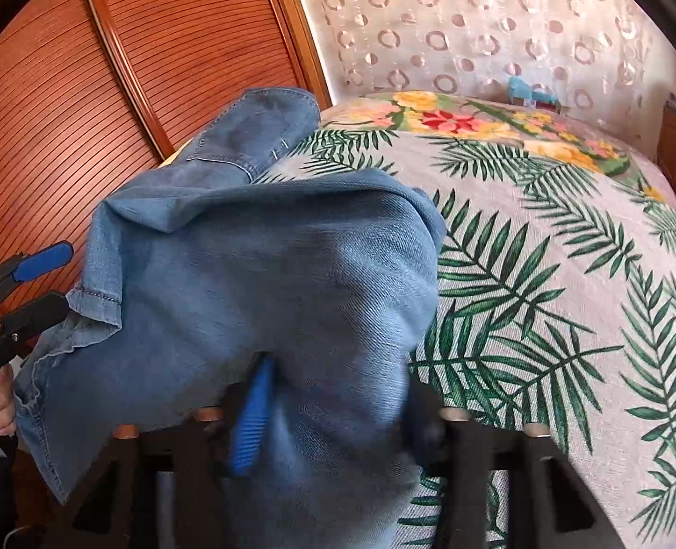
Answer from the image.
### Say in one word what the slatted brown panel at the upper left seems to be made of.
Wood

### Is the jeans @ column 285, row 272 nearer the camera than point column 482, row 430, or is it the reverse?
point column 482, row 430

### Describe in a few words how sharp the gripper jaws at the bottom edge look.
Blurry and out of focus.

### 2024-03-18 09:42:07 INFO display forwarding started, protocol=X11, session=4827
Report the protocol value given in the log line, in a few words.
The protocol is X11.

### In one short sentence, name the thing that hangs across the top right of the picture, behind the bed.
It is a sheer curtain with a pattern of circles.

